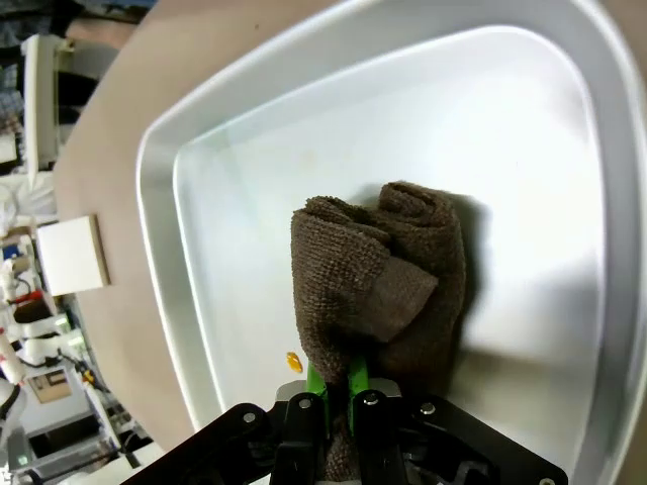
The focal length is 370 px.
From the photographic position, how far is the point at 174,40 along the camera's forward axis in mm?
232

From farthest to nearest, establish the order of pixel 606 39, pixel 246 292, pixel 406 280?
pixel 246 292 > pixel 406 280 > pixel 606 39

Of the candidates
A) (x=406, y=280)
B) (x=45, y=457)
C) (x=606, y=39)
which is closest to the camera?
(x=606, y=39)

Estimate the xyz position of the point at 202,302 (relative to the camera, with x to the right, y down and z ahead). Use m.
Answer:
(-0.091, 0.040, 0.269)

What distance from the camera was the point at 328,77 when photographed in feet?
0.482

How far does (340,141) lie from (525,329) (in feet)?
0.346

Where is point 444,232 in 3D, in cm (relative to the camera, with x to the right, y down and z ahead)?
(3.8, -0.5, 11.1)

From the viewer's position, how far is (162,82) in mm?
255

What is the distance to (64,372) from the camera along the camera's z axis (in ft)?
7.787

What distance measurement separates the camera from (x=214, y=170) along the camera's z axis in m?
0.221

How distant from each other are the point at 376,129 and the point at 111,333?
2.040 feet

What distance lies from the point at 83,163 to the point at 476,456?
1.990 feet

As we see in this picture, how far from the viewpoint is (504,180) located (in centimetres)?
11.1

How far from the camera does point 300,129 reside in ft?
0.547

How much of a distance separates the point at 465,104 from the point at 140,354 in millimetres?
500

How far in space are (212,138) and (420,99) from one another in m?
0.138

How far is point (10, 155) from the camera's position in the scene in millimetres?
3063

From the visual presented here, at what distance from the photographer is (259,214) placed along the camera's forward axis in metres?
0.202

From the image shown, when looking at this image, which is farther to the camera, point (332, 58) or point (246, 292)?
point (246, 292)

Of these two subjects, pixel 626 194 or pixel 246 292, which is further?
pixel 246 292

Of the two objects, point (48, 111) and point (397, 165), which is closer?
point (397, 165)

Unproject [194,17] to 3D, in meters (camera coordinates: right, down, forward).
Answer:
(-0.089, -0.161, 0.209)

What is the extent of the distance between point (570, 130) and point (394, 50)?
0.229ft
